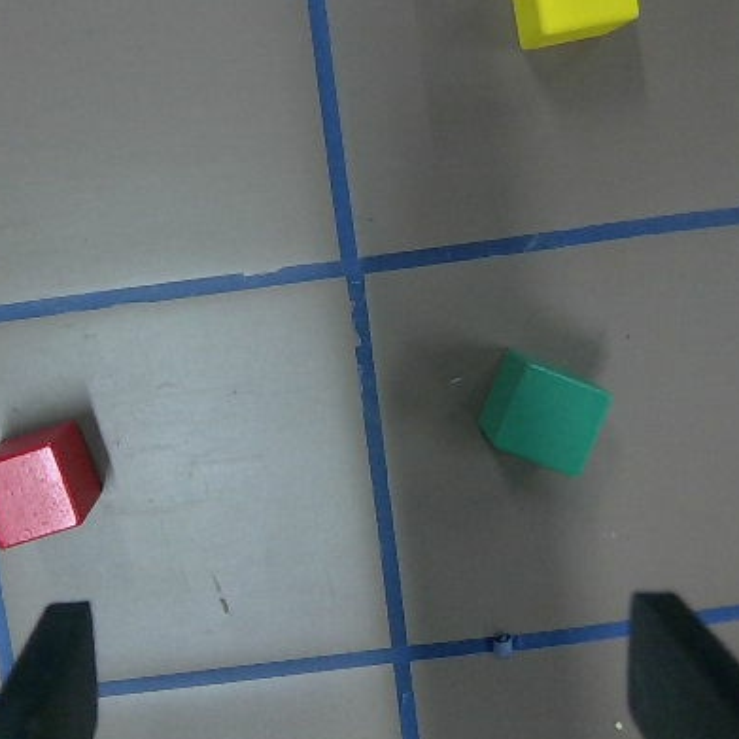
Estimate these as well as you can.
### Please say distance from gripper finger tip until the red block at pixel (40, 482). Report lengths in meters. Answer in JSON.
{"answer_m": 0.353}

